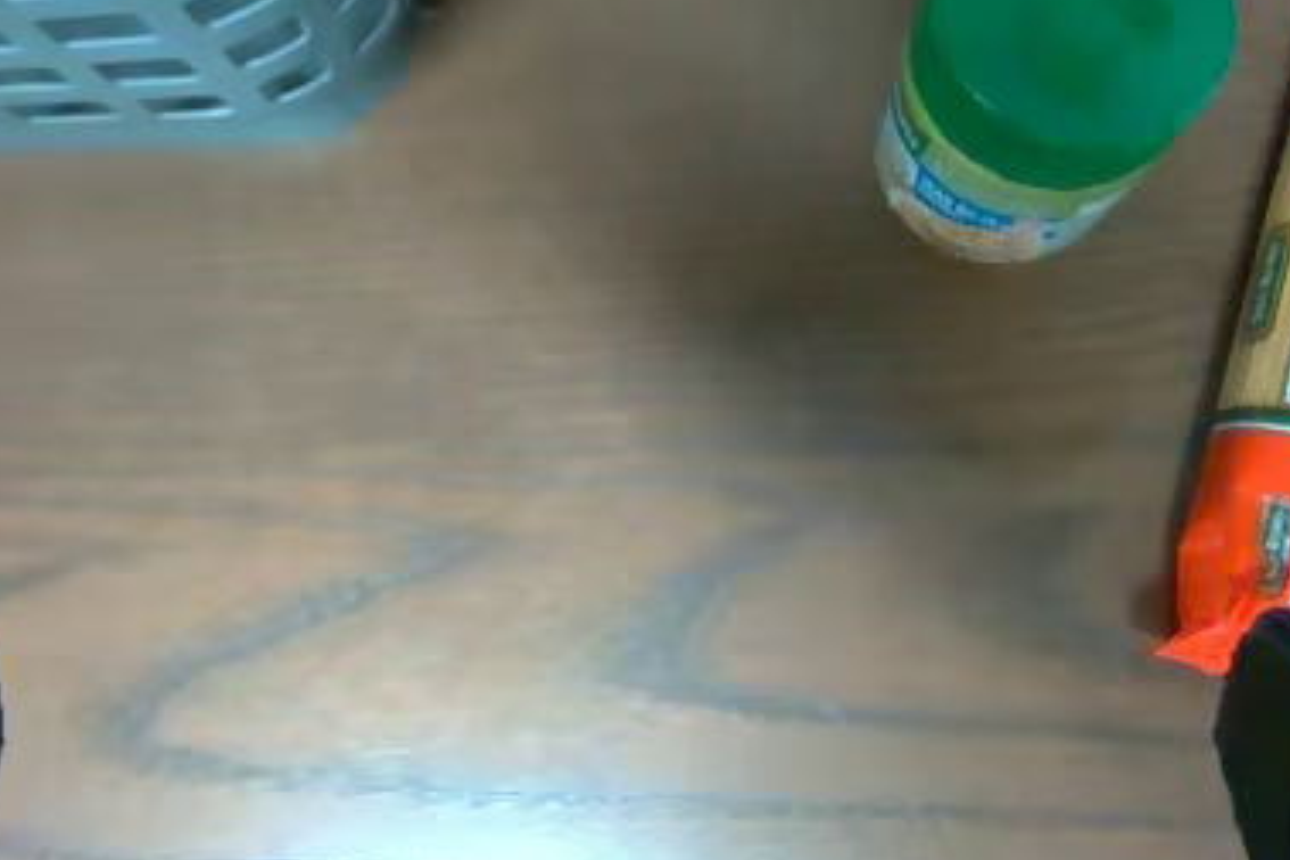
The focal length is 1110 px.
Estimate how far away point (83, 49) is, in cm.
24.5
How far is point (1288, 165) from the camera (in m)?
0.29
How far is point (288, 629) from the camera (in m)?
0.29
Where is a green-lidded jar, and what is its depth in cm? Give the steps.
Position in the image: (1073, 42)
Edges: (918, 19), (1180, 134)
Size in pixels = √((1180 - 918)² + (134 - 19)²) = 286 px
Physical size ≈ 6.0 cm
Depth = focal length × physical size / size in pixels = 1110 × 6.0 / 286 = 23.3 cm
